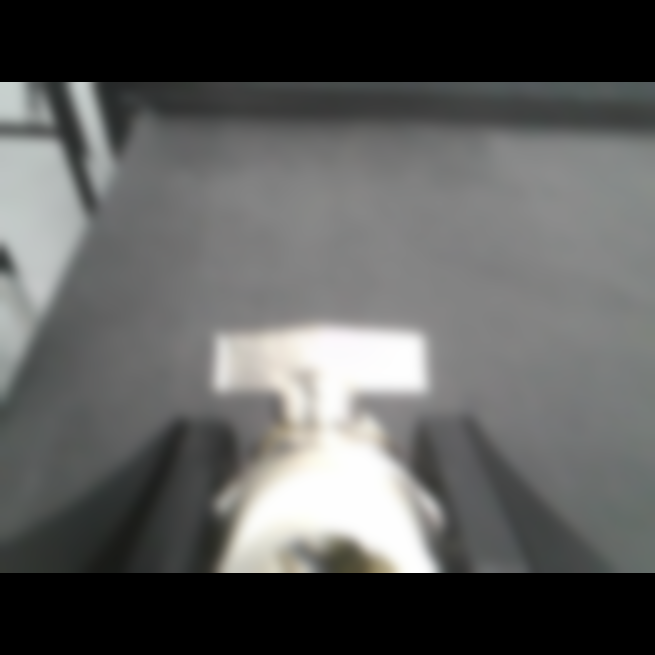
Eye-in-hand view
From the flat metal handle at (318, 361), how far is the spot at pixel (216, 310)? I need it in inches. It comes to 17 inches.
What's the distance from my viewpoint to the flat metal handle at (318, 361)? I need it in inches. It's 4 inches away.
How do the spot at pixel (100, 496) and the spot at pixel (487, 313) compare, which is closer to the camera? The nearer one is the spot at pixel (100, 496).
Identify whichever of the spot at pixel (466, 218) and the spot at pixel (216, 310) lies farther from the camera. the spot at pixel (466, 218)
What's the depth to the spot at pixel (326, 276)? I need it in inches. It's about 22 inches away.
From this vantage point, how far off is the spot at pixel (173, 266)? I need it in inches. Close to 22 inches.
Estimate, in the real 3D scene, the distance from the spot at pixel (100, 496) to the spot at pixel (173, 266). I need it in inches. Around 20 inches.
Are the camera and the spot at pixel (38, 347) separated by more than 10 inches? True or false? True.
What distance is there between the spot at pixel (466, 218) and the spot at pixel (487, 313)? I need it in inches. The distance is about 7 inches.
